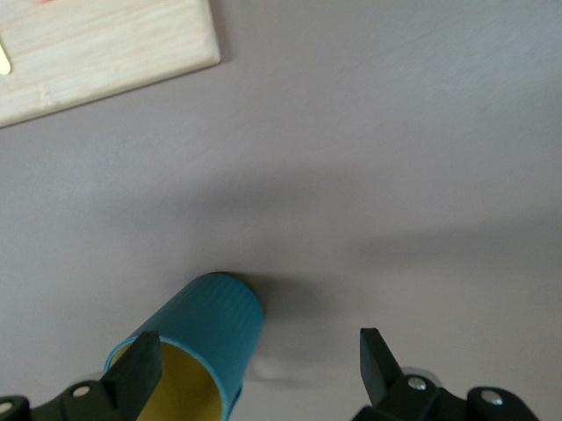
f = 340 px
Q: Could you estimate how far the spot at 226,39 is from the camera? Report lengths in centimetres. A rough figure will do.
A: 24 centimetres
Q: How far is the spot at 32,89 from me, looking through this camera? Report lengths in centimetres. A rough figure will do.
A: 26 centimetres
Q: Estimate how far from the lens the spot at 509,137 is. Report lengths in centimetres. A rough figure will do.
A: 21 centimetres
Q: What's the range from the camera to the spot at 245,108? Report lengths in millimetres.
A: 243 millimetres
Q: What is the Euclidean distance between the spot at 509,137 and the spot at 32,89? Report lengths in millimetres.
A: 343 millimetres
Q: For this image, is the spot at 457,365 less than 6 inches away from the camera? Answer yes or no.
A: no
